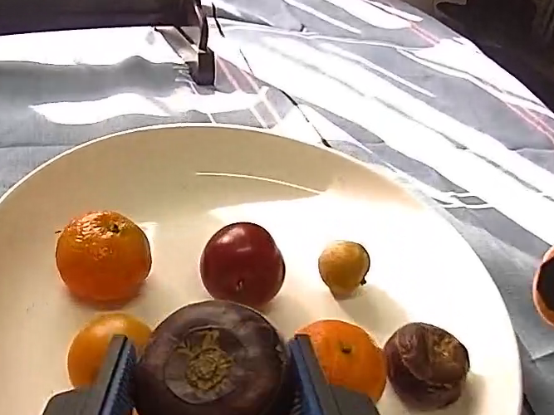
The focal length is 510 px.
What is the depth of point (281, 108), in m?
0.41
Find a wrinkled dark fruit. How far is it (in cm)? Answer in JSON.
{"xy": [427, 364], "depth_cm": 20.2}
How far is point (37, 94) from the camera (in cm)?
38.5
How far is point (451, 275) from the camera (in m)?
0.25
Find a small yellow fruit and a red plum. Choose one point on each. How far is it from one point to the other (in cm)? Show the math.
Small yellow fruit: pixel (345, 266), depth ≈ 24.6 cm
Red plum: pixel (242, 263), depth ≈ 22.4 cm
Offset across the image ≈ 5.2 cm
Depth offset = 24.6 − 22.4 = 2.2 cm
Total distance = √(offset across the image² + depth offset²) = √(5.2² + 2.2²) = 5.6 cm
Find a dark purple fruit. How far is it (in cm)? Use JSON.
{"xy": [210, 381], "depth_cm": 10.5}
